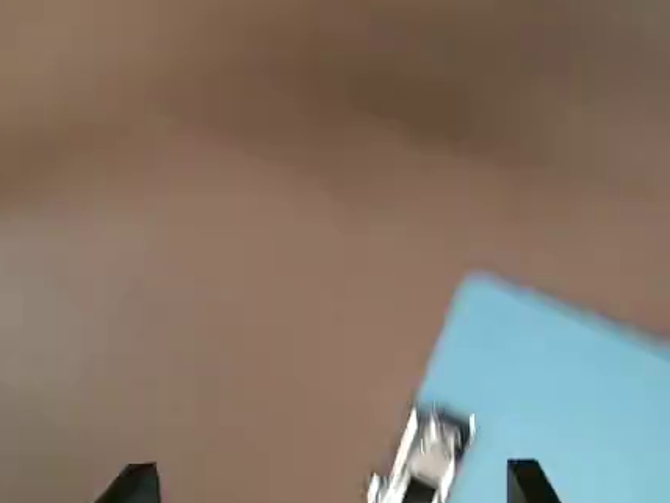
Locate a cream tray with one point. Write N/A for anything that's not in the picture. N/A
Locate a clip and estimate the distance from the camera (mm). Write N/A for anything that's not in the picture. [407, 502], 280 mm
